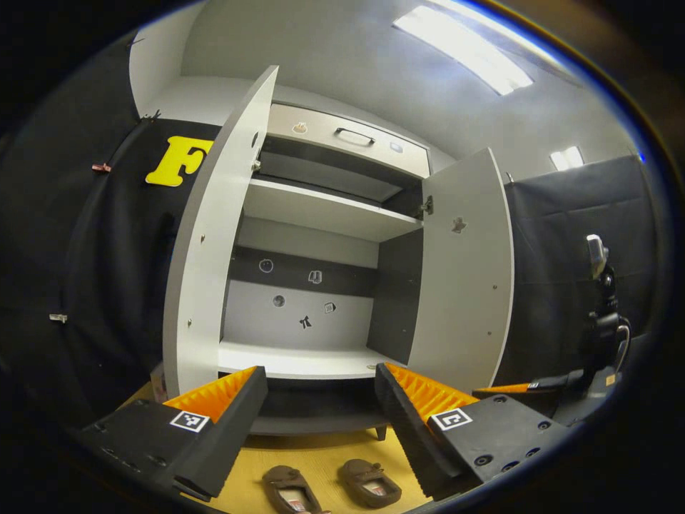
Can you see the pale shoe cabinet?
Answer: Yes
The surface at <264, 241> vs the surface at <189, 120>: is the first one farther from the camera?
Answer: No
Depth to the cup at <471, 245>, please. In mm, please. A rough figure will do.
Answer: No cup in this image
